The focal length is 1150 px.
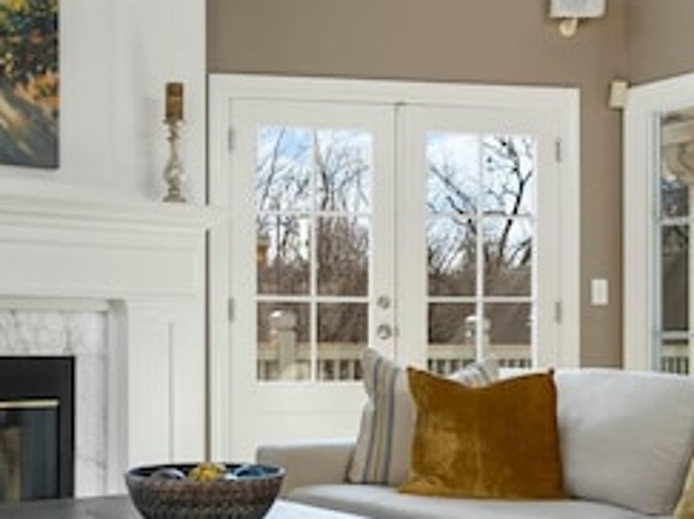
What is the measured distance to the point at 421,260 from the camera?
5.42m

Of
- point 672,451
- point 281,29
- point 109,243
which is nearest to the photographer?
point 672,451

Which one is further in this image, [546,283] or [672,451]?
[546,283]

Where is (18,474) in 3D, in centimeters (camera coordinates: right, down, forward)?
(-130, 85, 440)

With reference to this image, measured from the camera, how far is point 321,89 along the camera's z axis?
17.2 feet

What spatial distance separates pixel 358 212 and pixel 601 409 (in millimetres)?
2206

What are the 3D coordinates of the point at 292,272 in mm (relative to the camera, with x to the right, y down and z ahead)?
(-252, 60, 5215)

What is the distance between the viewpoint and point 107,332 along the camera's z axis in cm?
451

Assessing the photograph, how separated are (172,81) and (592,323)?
93.3 inches

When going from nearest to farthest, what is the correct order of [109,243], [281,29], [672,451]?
[672,451] < [109,243] < [281,29]

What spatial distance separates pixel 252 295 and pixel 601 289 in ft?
5.66

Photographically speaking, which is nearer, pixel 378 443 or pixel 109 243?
pixel 378 443

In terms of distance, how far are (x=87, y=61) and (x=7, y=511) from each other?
2426 mm

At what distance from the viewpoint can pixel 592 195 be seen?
5699 mm

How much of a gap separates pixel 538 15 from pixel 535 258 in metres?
1.15

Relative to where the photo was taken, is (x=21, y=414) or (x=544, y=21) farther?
(x=544, y=21)

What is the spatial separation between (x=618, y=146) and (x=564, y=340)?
3.21 feet

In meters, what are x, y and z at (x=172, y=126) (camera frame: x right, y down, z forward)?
(-0.71, -0.54, 4.64)

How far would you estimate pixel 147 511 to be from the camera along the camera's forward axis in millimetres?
2253

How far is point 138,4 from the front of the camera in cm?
466

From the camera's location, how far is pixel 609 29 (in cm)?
578

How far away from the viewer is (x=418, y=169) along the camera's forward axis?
5429 millimetres

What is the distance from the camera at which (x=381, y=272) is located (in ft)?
17.5
